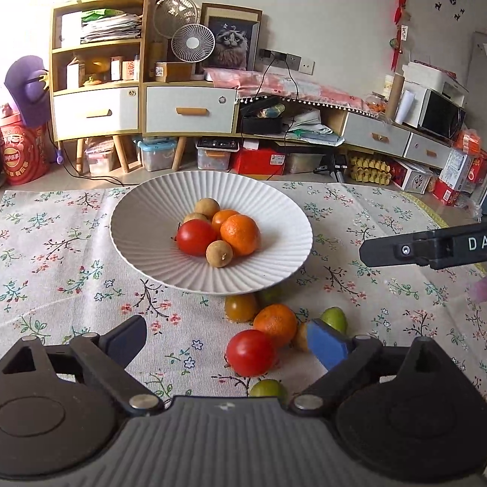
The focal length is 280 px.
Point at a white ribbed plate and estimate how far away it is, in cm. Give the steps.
Pixel: (144, 220)
Edges: (110, 224), (312, 241)
Apparent span = √((312 − 110)² + (241 − 224)²) = 203 px
True span ≈ 20.1 cm
Distance = focal length × true span / apparent span = 280 × 20.1 / 203 = 27.7 cm
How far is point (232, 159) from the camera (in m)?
1.264
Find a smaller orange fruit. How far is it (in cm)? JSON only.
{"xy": [221, 218], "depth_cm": 30.0}
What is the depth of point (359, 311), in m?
0.259
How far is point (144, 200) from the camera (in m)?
0.309
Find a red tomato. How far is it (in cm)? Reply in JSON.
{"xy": [250, 354], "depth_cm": 18.5}
